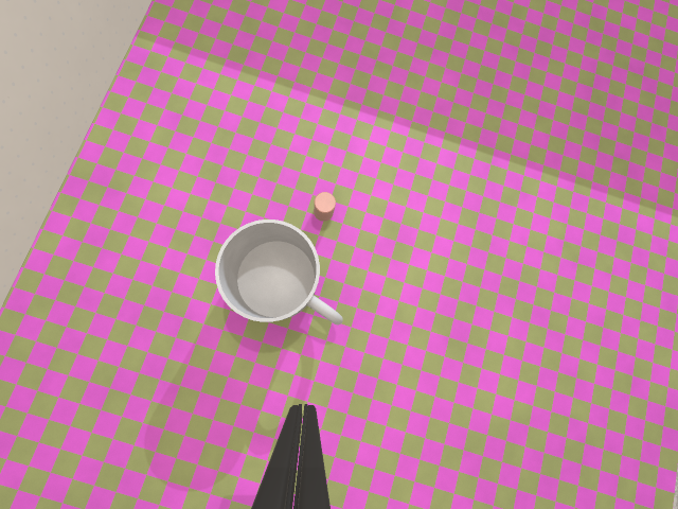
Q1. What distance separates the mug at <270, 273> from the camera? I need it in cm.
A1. Approximately 37.3 cm.

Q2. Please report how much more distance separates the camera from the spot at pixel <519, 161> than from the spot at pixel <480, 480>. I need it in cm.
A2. Approximately 6.6 cm.

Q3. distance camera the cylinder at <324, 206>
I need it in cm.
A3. Approximately 35.9 cm.

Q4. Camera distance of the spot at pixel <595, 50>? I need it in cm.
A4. Approximately 46.5 cm.

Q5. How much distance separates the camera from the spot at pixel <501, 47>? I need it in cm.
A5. Approximately 45.2 cm.

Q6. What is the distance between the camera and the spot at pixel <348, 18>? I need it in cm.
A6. Approximately 43.9 cm.

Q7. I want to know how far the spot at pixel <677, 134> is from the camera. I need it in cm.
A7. Approximately 45.4 cm.

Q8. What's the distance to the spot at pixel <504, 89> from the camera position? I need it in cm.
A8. Approximately 44.2 cm.

